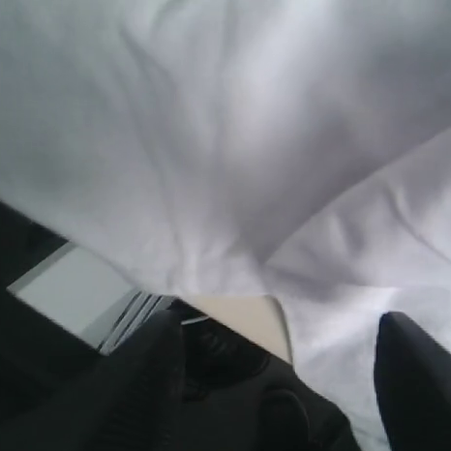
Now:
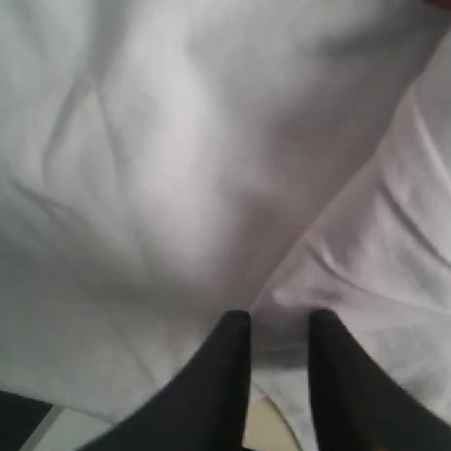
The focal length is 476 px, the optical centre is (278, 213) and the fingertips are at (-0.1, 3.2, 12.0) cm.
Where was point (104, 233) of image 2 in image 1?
[188, 104]
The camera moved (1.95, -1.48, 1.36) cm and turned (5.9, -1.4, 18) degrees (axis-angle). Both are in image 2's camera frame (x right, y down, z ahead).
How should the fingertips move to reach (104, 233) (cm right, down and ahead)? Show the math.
Match in image 1: (188, 104)
Lens distortion: small
Corrected for the turn = (188, 104) rotated by (-5.9, 1.4, -18) degrees = (180, 185)
Disparity in x = 180 - 104 = 76 px
Pixels from centre = 180 - 278 = -98 px
Depth = (focal length * move right - pixels from centre * move ahead) / disparity = (476 * 1.95 - (-98) * 1.36) / 76 = (928.2 - (-133.28)) / 76 = 1061.48 / 76 = 14.0 cm
Right of the camera = (x - centre x) * depth / focal length = (104 - 278) * 14.0 / 476 = -5.1 cm
Down from the camera = (y - centre y) * depth / focal length = (233 - 213) * 14.0 / 476 = 0.6 cm
From the fingertips = (right, down, depth) - fingertips = (-5.1, 0.6, 14.0) - (-0.1, 3.2, 12.0) = (-5.0, -2.6, 2.0) cm
If I closed now, would that point be between the fingertips? no
